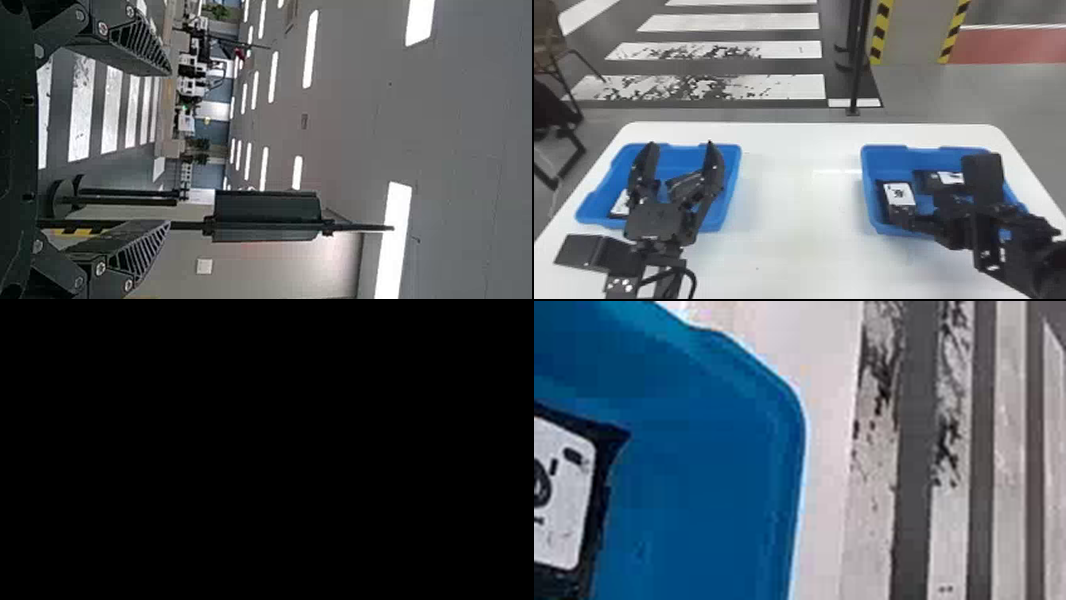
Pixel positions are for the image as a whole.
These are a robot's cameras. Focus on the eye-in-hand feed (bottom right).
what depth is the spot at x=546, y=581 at 21.7 centimeters from the camera.
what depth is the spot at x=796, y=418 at 30.7 centimeters from the camera.
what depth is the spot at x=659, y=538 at 30.4 centimeters from the camera.
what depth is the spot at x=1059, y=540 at 407.9 centimeters from the camera.
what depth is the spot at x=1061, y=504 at 424.2 centimeters from the camera.
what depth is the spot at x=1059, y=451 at 428.1 centimeters from the camera.
